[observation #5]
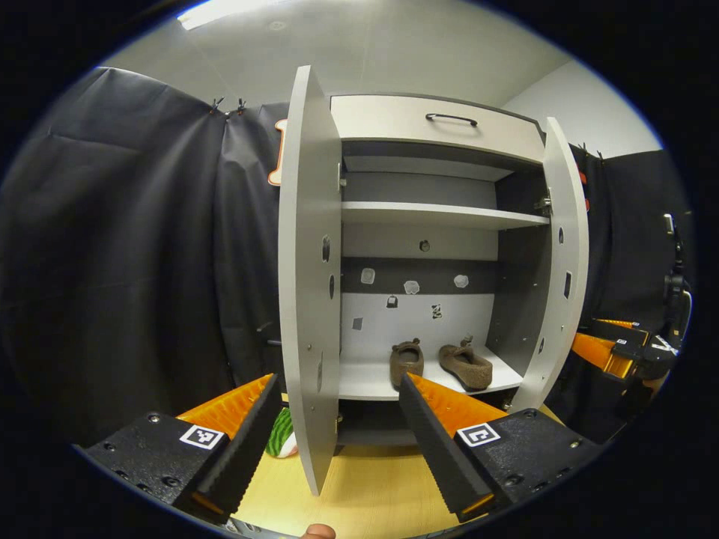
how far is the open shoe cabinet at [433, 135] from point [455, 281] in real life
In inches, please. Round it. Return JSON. {"estimate_in": 19}
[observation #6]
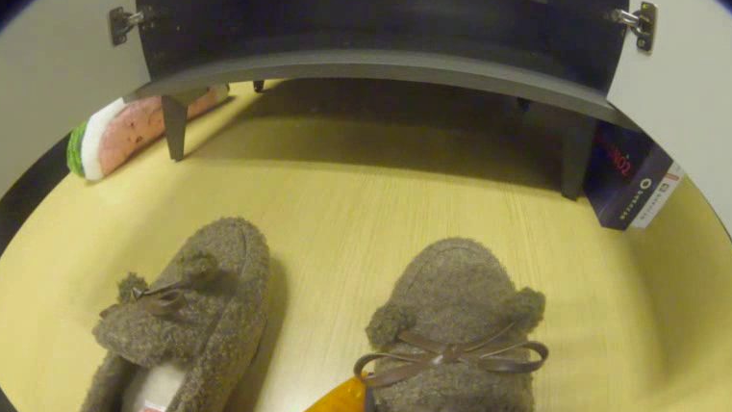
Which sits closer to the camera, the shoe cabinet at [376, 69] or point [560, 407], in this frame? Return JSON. {"estimate": "point [560, 407]"}
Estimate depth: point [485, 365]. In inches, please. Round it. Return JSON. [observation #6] {"estimate_in": 4}
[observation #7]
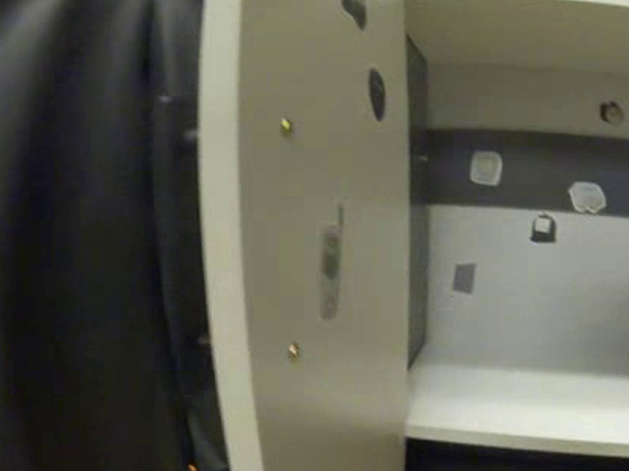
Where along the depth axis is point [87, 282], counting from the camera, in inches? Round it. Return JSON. {"estimate_in": 25}
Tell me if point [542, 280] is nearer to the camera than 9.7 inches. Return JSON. {"estimate": false}
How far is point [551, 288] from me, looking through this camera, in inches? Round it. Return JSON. {"estimate_in": 24}
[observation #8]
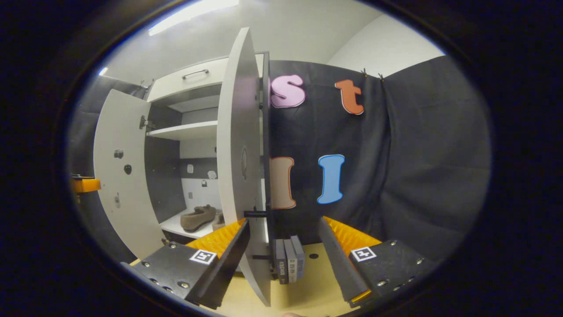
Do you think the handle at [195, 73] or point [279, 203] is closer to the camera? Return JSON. {"estimate": "handle at [195, 73]"}
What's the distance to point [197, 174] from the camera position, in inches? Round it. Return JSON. {"estimate_in": 25}
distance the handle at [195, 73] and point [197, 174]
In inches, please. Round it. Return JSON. {"estimate_in": 21}
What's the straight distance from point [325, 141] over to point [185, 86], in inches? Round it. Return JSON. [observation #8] {"estimate_in": 27}
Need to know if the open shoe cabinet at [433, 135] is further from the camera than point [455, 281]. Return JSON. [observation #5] {"estimate": false}
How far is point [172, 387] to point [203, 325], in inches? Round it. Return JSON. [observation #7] {"estimate_in": 5}
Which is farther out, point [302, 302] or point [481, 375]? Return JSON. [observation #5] {"estimate": "point [481, 375]"}
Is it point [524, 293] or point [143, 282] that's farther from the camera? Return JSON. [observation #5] {"estimate": "point [524, 293]"}
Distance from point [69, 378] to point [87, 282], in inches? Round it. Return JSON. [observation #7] {"estimate_in": 6}
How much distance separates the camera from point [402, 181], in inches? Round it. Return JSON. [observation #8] {"estimate_in": 23}
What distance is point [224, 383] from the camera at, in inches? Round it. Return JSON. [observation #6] {"estimate_in": 5}
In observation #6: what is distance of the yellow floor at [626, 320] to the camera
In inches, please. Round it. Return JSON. {"estimate_in": 7}
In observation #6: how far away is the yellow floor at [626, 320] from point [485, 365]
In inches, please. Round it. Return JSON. {"estimate_in": 7}
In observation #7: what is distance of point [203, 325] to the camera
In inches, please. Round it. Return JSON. {"estimate_in": 31}
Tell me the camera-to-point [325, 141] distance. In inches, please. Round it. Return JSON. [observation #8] {"estimate_in": 27}
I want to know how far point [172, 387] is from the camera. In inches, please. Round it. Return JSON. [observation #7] {"estimate_in": 30}
